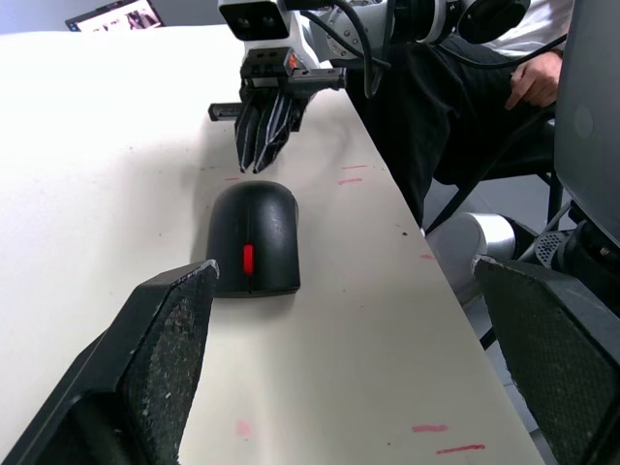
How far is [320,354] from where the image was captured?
207 millimetres

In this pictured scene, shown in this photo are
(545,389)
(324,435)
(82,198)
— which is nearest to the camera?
(545,389)

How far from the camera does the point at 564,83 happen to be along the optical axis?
25.3 centimetres

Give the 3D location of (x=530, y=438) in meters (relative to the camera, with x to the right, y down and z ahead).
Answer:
(0.101, 0.094, 0.172)

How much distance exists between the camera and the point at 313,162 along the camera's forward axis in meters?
0.343

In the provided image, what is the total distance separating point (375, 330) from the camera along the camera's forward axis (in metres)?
0.216

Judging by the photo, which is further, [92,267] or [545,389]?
[92,267]

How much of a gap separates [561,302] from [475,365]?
5.78 inches

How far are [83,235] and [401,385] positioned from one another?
0.244 metres

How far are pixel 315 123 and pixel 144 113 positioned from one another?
19.3cm

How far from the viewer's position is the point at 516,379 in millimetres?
86

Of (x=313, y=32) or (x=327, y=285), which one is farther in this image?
(x=313, y=32)

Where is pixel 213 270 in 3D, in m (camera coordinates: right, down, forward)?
(-0.025, 0.010, 0.101)

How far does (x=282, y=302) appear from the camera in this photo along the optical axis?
23.3cm

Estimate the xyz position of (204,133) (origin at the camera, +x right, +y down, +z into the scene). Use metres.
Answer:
(-0.106, -0.101, 0.386)

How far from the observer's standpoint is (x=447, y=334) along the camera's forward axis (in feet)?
0.694

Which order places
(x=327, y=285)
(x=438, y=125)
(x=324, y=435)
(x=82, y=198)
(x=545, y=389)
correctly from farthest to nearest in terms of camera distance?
(x=438, y=125) > (x=82, y=198) > (x=327, y=285) > (x=324, y=435) > (x=545, y=389)

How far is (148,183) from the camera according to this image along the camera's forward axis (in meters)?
0.328

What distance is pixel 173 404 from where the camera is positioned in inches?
2.80

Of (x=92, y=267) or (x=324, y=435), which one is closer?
(x=324, y=435)

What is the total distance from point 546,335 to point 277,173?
0.910 feet

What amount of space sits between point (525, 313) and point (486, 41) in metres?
0.350

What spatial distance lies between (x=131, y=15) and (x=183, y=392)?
1.197 meters
